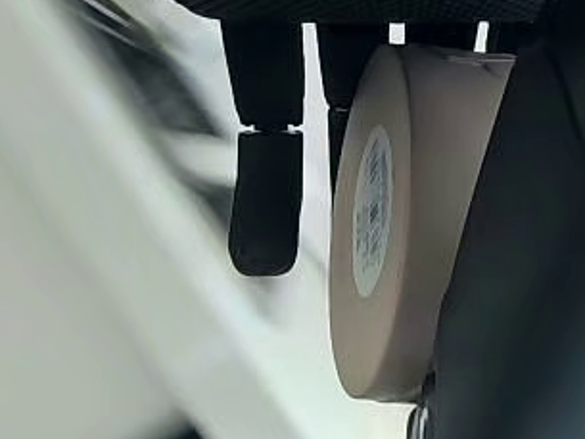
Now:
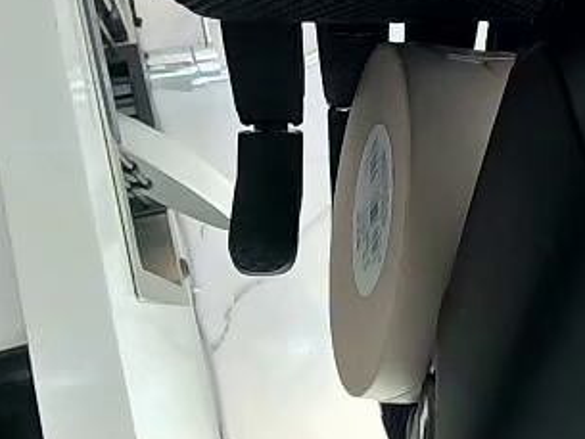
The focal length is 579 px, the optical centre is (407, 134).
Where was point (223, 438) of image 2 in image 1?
hidden
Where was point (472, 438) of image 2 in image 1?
on the gripper
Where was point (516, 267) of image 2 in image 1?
on the gripper
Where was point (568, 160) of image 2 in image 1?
on the gripper
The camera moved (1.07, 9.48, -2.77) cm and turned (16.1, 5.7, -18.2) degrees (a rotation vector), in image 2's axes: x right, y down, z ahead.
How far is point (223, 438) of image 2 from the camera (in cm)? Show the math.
In image 1: hidden, so can't triangulate
Depth by eye ≈ 77.2 cm
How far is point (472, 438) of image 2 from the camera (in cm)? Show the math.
In image 1: it moves with the camera, so can't triangulate
Depth by eye ≈ 7.3 cm
